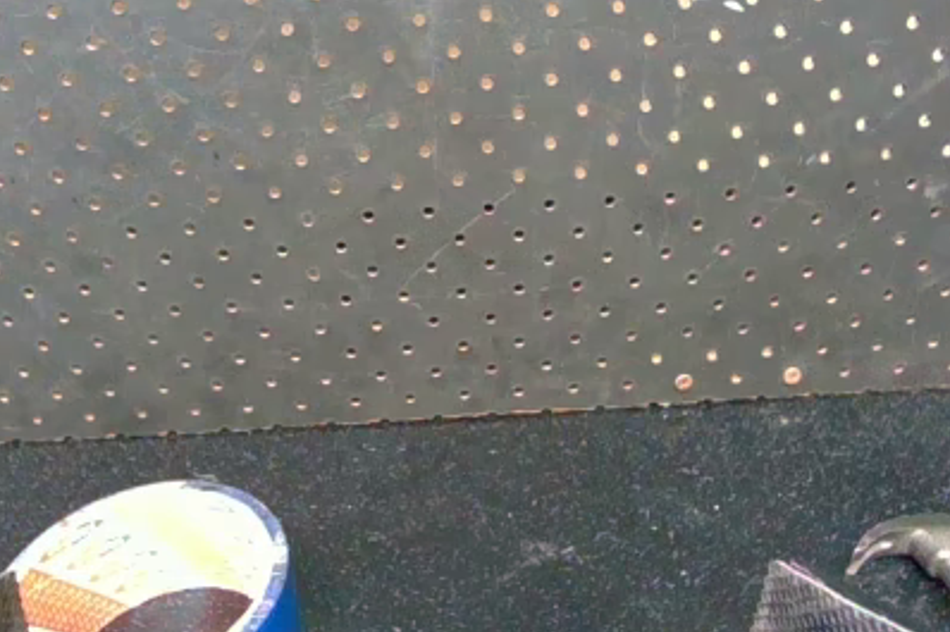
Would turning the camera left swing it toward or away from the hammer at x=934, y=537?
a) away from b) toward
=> a
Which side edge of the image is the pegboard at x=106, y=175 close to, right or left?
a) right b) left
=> b
